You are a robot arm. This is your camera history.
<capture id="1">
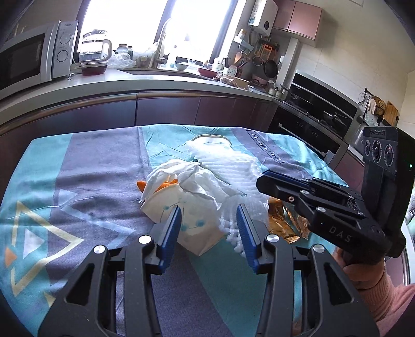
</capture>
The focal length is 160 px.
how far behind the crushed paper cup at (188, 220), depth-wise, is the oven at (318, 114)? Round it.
Estimated 126 centimetres.
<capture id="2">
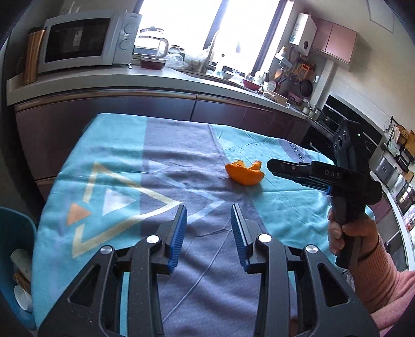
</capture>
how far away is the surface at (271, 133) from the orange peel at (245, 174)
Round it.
About 107 centimetres apart.
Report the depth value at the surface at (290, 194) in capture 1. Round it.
The depth is 13 centimetres.
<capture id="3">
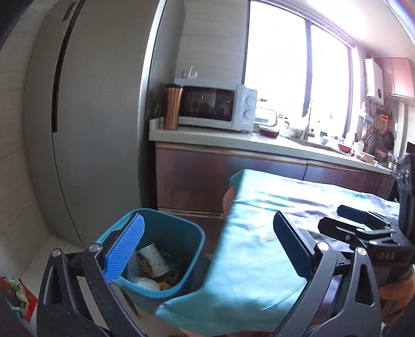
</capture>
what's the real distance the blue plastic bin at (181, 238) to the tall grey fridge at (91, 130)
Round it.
They're about 55 centimetres apart.
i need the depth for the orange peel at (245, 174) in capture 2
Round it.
The camera is 26 centimetres from the orange peel at (245, 174) in capture 2.
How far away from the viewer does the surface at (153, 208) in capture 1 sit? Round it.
About 16 centimetres from the camera.
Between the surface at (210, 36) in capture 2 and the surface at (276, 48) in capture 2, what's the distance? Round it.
About 83 centimetres, straight-line.
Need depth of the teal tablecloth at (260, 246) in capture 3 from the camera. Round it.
Roughly 22 centimetres from the viewpoint.
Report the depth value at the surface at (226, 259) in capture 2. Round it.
Roughly 16 centimetres from the viewpoint.
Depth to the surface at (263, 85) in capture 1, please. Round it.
174 centimetres from the camera.
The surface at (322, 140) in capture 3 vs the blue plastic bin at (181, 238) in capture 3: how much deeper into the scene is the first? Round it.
Around 89 centimetres deeper.
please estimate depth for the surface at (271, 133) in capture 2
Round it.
The surface at (271, 133) in capture 2 sits about 119 centimetres away.
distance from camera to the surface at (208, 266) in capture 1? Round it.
The depth is 15 centimetres.
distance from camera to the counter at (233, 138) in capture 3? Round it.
Estimated at 66 centimetres.
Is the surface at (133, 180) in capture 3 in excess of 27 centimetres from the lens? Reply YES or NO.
YES.
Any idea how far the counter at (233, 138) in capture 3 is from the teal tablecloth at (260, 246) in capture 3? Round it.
I get 51 centimetres.
